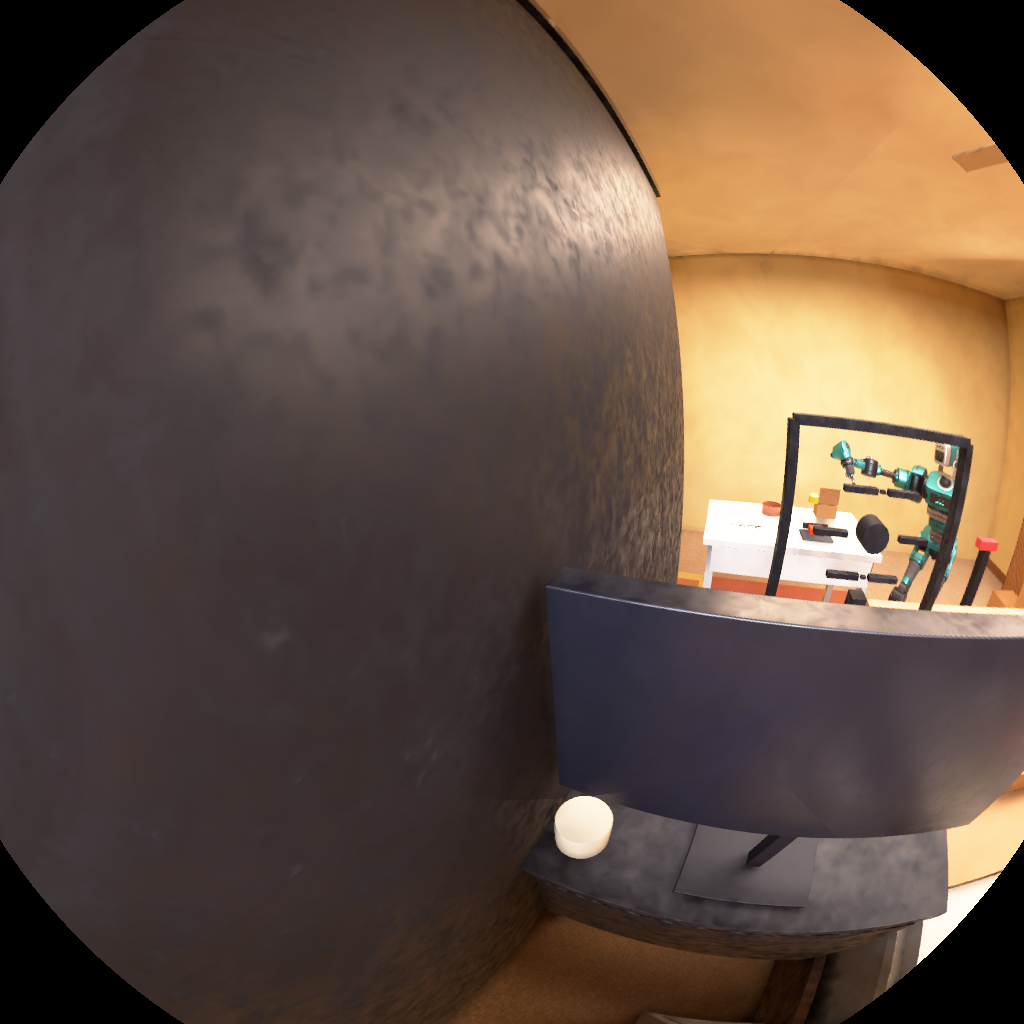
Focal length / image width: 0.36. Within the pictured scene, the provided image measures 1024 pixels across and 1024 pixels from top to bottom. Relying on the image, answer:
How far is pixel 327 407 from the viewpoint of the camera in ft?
0.52

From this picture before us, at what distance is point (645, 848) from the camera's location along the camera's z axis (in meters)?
0.43

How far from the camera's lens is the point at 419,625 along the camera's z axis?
0.23m

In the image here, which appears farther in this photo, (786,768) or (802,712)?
(786,768)

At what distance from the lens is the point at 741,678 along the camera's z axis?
24.9cm

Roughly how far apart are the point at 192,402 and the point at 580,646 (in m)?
0.35

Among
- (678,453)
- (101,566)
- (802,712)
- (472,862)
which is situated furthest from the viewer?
(678,453)

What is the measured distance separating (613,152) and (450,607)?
3.365ft

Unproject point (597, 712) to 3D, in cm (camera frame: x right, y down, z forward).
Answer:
(9.4, 21.9, 35.3)

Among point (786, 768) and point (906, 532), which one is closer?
point (786, 768)

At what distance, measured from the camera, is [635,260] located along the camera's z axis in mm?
656

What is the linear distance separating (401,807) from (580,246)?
2.100ft

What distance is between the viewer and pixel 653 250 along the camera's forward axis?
2.838 ft

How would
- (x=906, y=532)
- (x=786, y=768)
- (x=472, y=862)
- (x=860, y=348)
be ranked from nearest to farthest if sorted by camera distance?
(x=786, y=768), (x=472, y=862), (x=860, y=348), (x=906, y=532)

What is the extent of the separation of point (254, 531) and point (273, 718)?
9.6 centimetres

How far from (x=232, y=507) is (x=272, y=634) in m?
0.06

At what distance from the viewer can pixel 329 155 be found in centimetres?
11.6

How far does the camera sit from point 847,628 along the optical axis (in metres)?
0.19

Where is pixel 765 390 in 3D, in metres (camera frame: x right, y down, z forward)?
(2.168, -1.039, 2.495)

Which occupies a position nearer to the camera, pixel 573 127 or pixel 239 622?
pixel 239 622

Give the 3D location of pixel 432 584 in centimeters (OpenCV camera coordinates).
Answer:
(-5.2, 4.8, 23.4)

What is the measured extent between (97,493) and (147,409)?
37mm

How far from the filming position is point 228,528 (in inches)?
4.80
